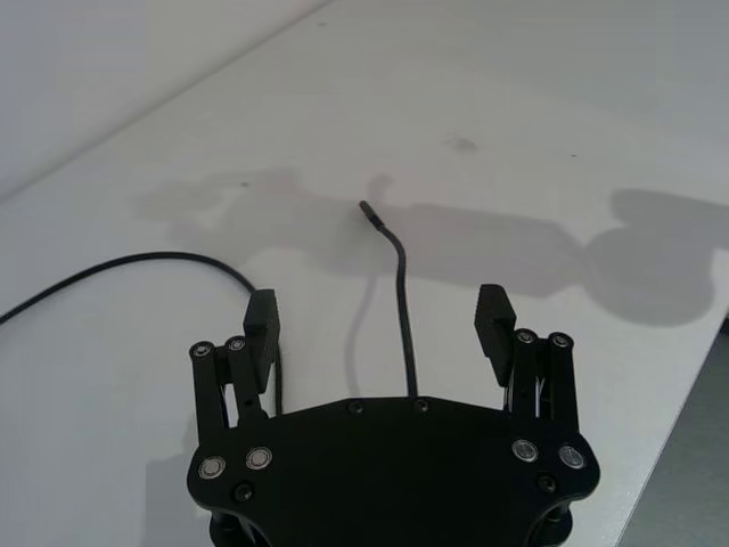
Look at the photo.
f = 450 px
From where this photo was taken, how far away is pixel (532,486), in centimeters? 9.0cm
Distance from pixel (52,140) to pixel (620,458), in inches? 20.5in
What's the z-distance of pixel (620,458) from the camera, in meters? 0.246m
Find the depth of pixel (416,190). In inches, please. 15.2in
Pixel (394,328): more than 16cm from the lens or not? yes
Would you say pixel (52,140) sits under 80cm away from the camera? yes
